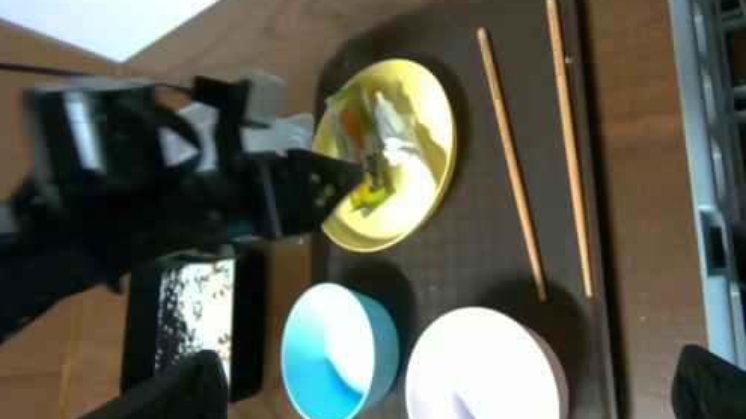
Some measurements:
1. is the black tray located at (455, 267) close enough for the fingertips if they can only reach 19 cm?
no
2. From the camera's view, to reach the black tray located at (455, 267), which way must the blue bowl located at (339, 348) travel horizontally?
right
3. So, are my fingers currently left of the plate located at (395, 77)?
no
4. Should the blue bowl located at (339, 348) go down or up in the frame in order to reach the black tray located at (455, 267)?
up
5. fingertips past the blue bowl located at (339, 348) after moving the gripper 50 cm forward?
yes
